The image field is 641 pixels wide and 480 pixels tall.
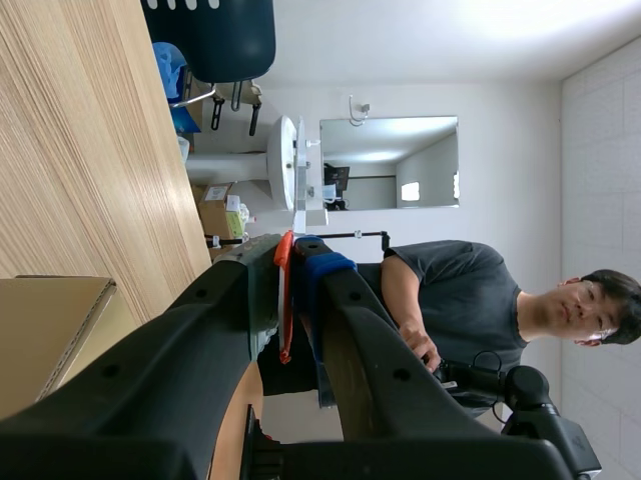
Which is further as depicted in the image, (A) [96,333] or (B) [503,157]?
(B) [503,157]

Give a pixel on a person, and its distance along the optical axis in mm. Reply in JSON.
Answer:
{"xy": [452, 299], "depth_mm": 1023}

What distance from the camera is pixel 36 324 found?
126 mm

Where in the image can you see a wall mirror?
(392, 161)

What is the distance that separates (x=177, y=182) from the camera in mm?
491

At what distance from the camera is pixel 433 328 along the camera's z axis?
1.025 metres

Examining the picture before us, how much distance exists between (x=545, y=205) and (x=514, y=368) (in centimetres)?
204.3

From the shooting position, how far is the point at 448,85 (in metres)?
2.544

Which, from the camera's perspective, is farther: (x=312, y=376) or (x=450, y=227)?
(x=450, y=227)

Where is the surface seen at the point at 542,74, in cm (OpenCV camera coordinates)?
(136.8, -104.0, 245.5)

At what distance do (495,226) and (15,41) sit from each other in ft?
9.187

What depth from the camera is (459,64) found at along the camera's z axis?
7.499 ft

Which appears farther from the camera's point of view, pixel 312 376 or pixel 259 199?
pixel 259 199

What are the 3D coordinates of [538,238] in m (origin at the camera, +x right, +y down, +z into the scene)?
(1.476, 0.003, 2.712)

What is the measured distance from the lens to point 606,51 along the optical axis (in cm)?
218.6

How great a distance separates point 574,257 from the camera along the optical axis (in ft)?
8.599

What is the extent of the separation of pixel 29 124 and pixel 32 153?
0.72 inches

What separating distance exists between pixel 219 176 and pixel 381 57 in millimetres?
1147

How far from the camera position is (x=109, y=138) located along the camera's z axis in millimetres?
336
